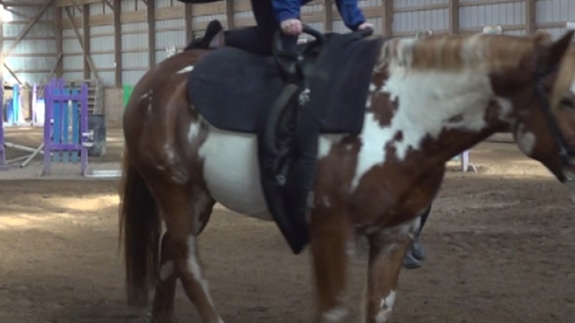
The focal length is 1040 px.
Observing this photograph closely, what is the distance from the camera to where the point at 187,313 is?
5.78 m

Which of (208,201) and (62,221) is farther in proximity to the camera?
(62,221)

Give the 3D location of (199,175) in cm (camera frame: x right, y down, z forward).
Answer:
(-37, 6, 438)

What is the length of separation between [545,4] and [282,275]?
16.5 meters

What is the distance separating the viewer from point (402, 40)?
4075mm

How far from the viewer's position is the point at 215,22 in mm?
4929

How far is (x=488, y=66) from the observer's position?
12.6 feet

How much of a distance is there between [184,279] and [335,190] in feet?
3.32

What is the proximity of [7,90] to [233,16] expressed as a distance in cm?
1241

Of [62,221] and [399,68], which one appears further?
[62,221]

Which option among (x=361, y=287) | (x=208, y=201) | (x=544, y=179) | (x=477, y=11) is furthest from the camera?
(x=477, y=11)

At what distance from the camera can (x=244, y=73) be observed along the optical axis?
13.9ft

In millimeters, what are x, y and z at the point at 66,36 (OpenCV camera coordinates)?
(-8518, -4842, 39477)

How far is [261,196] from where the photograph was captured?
164 inches

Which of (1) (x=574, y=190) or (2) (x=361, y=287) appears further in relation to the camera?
(2) (x=361, y=287)

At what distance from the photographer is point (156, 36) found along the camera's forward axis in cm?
3419

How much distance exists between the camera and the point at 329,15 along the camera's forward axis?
27.1 metres

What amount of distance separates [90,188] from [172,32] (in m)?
20.2

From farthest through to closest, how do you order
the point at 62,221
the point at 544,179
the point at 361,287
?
the point at 544,179 → the point at 62,221 → the point at 361,287

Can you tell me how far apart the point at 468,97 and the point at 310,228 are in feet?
2.55

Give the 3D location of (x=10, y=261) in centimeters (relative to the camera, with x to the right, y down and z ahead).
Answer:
(-209, 76, 778)

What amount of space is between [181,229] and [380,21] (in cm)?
2182

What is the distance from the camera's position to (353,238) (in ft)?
12.9
